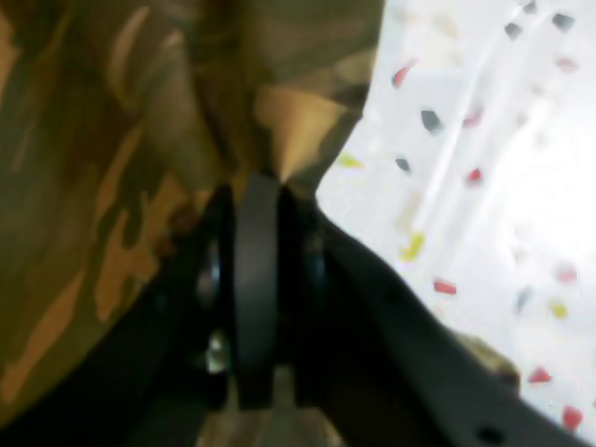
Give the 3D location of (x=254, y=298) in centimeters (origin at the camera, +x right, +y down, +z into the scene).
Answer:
(-0.8, 1.3, 9.3)

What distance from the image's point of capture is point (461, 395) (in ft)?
0.204

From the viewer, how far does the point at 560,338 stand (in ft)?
0.665

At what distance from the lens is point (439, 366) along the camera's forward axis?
0.219 feet

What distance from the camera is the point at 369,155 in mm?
206

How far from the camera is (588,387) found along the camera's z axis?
20.1 centimetres

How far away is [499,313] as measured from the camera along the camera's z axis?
20.3 cm

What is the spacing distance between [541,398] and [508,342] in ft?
0.077

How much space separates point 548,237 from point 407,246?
0.053 m

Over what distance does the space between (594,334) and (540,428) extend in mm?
169

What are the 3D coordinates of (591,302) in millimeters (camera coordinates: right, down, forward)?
(111, 30, 204)

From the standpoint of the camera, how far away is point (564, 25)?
0.210m

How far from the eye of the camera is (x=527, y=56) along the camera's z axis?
0.685 feet

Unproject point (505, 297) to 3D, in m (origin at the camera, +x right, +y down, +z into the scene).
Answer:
(0.078, 0.028, 0.203)

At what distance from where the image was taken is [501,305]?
20.3 cm

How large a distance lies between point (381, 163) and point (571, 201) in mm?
73
